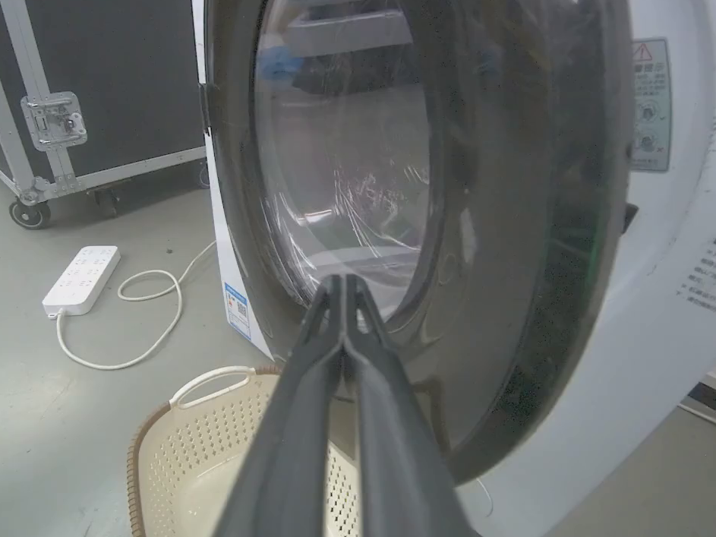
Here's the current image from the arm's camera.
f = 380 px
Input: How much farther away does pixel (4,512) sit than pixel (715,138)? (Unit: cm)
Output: 25
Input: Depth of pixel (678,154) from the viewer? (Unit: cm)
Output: 23
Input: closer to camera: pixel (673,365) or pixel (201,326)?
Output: pixel (673,365)
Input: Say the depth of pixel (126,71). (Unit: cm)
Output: 92
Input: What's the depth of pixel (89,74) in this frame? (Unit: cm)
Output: 85
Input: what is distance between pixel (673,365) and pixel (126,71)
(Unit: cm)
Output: 121
